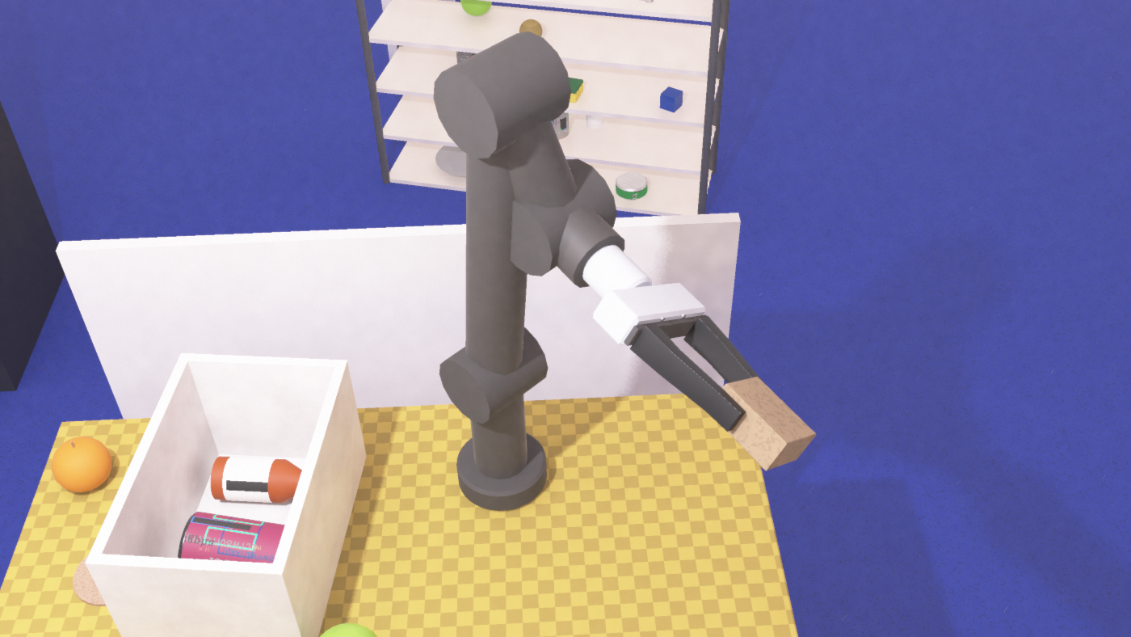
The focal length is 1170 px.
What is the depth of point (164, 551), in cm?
133.1
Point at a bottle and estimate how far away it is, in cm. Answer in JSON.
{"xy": [254, 479], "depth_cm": 139.7}
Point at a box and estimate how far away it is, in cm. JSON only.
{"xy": [767, 424], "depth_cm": 98.7}
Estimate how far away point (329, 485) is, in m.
1.31
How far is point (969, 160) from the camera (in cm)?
321.4
